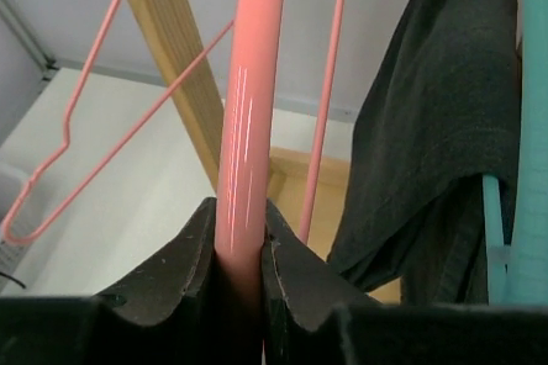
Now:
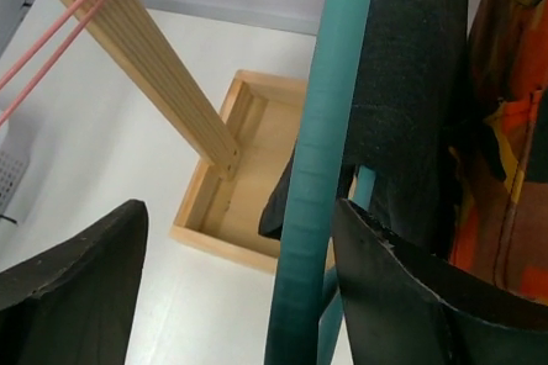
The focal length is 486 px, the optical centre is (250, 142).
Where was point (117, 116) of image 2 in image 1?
[136, 185]
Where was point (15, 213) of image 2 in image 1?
[23, 278]
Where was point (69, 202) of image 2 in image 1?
[82, 269]
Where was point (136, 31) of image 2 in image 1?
[204, 90]
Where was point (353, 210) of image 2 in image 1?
on the gripper
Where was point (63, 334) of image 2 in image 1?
on the gripper
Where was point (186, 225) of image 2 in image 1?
hidden
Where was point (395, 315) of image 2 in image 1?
on the gripper
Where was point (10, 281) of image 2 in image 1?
on the gripper
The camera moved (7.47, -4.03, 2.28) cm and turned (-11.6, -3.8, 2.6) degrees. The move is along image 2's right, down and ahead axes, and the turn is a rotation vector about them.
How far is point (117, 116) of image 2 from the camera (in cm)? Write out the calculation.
Same point in image 1: (136, 185)
Lens distortion: small
With the camera's turn undone = (136, 185) rotated by (11.6, 3.8, -2.6) degrees = (169, 91)
Disparity in x = 169 - 117 = 52 px
Pixels from centre = 169 - 250 = -81 px
Depth = (focal length × move right - pixels from centre × move ahead) / disparity = (486 × 7.47 - (-81) × 2.28) / 52 = (3630.42 - (-184.68)) / 52 = 3815.1 / 52 = 73.4 cm
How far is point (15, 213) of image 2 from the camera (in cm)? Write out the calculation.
Same point in image 1: (23, 278)
Lens distortion: small
With the camera's turn undone = (23, 278) rotated by (11.6, 3.8, -2.6) degrees = (72, 183)
Disparity in x = 72 - 15 = 57 px
Pixels from centre = 72 - 250 = -178 px
Depth = (focal length × move right - pixels from centre × move ahead) / disparity = (486 × 7.47 - (-178) × 2.28) / 57 = (3630.42 - (-405.84)) / 57 = 4036.26 / 57 = 70.8 cm
